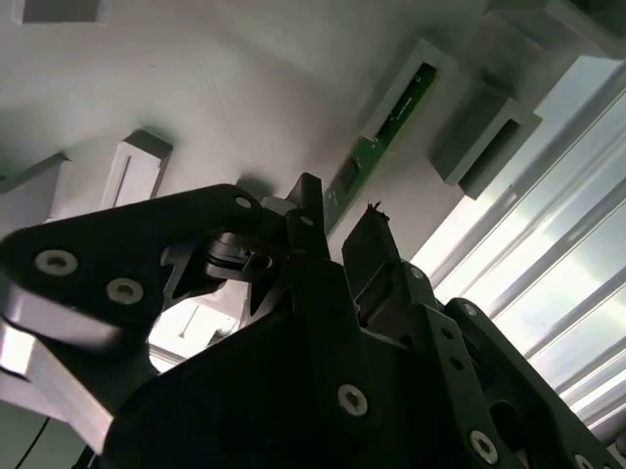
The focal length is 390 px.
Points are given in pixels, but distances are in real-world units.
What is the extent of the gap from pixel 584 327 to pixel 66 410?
247mm

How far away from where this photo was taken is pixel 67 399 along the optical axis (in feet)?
0.20

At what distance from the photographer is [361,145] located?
15.4 centimetres

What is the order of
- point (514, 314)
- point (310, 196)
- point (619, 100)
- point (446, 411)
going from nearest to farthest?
point (446, 411)
point (310, 196)
point (619, 100)
point (514, 314)

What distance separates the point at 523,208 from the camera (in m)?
0.18

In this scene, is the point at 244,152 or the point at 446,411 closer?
the point at 446,411

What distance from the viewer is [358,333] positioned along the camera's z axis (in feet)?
0.26

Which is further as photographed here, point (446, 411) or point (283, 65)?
point (283, 65)

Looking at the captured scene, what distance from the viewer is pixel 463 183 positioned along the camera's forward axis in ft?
0.49

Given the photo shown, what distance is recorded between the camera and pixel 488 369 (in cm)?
10.1

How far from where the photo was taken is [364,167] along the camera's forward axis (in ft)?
0.48

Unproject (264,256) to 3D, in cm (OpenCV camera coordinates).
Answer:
(-1.3, 0.7, 10.6)

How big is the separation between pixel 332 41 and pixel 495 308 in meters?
0.16

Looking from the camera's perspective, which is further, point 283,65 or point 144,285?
point 283,65

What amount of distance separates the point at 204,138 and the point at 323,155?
50mm

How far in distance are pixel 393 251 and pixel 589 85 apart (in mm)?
106

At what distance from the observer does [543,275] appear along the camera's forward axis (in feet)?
0.65

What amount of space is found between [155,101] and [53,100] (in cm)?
4.2

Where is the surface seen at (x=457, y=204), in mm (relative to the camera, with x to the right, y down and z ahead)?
(65, -12, 173)

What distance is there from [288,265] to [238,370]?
0.109 feet

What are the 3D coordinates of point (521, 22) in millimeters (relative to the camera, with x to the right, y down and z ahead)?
(71, -70, 129)

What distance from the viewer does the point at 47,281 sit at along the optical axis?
0.06 m

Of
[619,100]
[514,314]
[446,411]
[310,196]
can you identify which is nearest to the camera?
[446,411]
